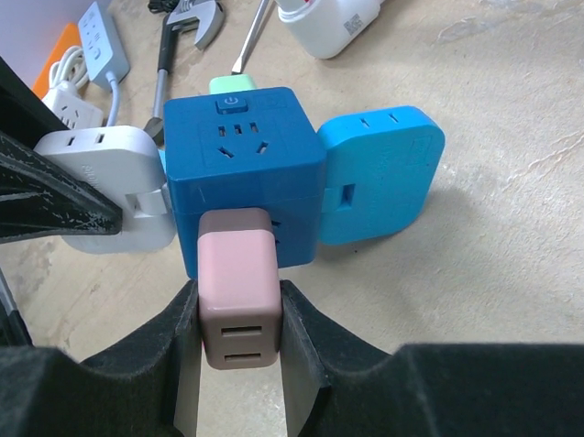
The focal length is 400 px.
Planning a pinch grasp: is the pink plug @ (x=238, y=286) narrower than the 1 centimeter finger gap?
no

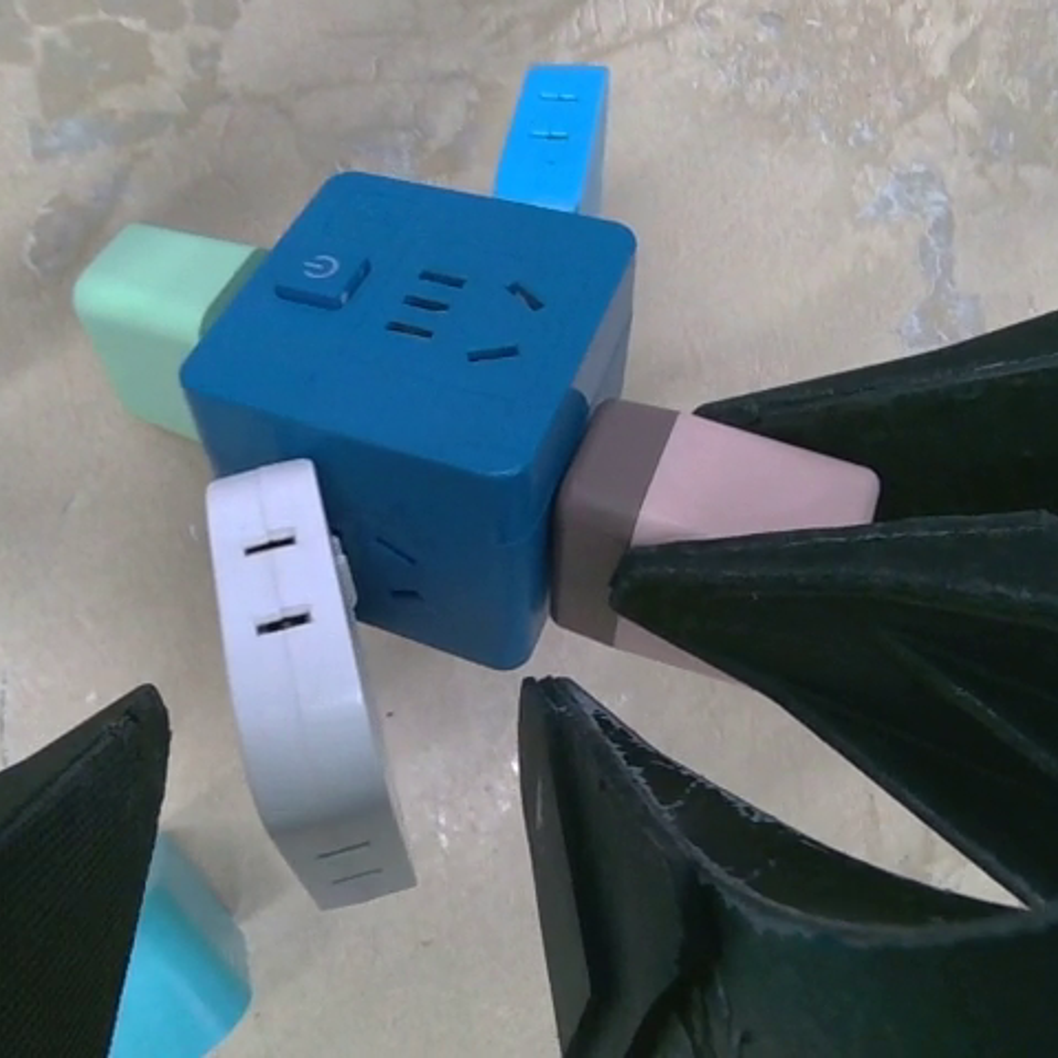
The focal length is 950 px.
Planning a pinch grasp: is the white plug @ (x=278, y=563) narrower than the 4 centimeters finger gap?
yes

